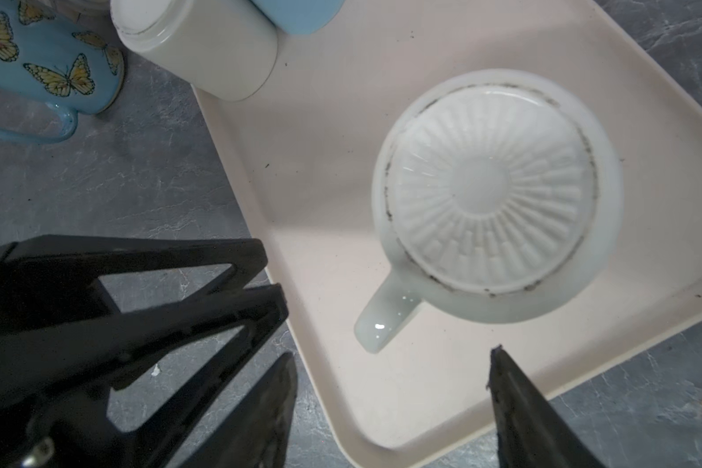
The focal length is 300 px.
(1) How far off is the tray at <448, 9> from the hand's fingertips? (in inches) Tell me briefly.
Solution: The tray sits 8.6 inches from the gripper's fingertips.
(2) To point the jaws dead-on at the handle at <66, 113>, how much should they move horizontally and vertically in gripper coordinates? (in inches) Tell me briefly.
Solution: You'd move 13.6 inches left and 0.9 inches up.
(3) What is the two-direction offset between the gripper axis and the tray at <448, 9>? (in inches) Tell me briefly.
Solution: Go 1.6 inches right and 4.2 inches up.
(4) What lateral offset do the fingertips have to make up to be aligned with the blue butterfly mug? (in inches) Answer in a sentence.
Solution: The off-center distance of the blue butterfly mug from the gripper centerline is 12.9 inches left.
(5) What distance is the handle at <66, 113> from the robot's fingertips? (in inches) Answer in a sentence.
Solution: Measured from the fingertips, the handle at <66, 113> is 17.0 inches away.
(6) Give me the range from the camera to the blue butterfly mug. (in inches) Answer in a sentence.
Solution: The camera is separated from the blue butterfly mug by 10.8 inches.
